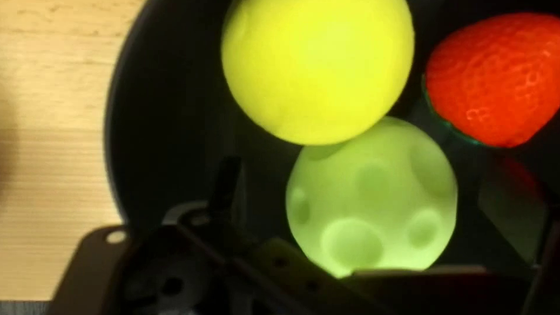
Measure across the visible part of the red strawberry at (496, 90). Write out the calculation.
True size ≈ 4.3 cm
Endpoints: (491, 146), (504, 14)
Apparent size = √((504 − 491)² + (146 − 14)²) = 133 px
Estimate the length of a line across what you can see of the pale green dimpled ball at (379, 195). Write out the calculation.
True size ≈ 6.2 cm
Endpoints: (285, 204), (457, 189)
Apparent size = √((457 − 285)² + (204 − 189)²) = 173 px
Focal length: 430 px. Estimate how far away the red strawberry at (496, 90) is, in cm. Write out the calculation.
Depth = focal length × true size ÷ apparent size = 430 × 4.3 ÷ 133 = 13.9 cm
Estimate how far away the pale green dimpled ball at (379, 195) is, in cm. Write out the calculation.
Depth = focal length × true size ÷ apparent size = 430 × 6.2 ÷ 173 = 15.4 cm
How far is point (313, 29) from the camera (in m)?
0.114
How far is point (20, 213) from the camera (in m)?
0.229
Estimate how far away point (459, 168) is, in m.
0.192
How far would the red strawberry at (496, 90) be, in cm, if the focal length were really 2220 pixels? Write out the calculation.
Depth = focal length × true size ÷ apparent size = 2220 × 4.3 ÷ 133 = 71.8 cm
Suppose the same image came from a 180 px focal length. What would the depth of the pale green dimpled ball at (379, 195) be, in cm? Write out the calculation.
Depth = focal length × true size ÷ apparent size = 180 × 6.2 ÷ 173 = 6.5 cm
